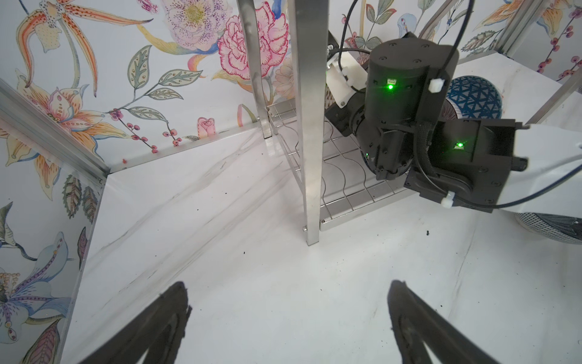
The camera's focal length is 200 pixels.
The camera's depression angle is 55°.
